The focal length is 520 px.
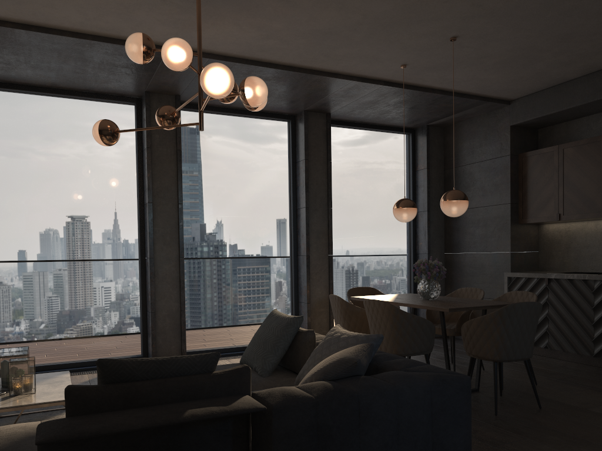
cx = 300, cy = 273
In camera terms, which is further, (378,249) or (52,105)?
(378,249)

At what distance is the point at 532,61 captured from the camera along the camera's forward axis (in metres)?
5.05

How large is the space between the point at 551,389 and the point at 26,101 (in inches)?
229

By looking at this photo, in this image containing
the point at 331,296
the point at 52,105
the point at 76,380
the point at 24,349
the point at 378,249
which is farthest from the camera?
the point at 378,249

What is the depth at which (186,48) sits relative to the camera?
309 centimetres

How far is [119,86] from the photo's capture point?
5.45m

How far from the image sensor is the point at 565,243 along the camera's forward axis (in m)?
6.28

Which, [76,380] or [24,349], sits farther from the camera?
[76,380]

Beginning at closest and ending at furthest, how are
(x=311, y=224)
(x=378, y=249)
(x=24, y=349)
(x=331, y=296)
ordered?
1. (x=24, y=349)
2. (x=331, y=296)
3. (x=311, y=224)
4. (x=378, y=249)

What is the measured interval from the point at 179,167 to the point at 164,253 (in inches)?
38.7

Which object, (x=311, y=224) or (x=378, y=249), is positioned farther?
(x=378, y=249)

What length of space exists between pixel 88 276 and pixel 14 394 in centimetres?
248

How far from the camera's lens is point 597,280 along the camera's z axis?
5332 millimetres

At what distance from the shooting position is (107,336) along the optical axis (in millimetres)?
5776

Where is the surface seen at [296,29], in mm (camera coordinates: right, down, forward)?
(-36, -2000, 4252)

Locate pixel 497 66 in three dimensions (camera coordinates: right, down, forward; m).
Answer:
(1.95, -2.06, 5.17)

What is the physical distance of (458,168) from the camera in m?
7.19

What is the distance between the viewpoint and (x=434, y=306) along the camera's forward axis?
4.23 m

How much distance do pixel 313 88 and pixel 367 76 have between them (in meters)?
0.60

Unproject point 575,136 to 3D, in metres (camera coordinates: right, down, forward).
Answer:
(3.24, -1.61, 6.12)

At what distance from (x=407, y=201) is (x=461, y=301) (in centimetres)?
113

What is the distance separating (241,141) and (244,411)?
4846 millimetres

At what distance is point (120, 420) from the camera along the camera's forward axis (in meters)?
1.97
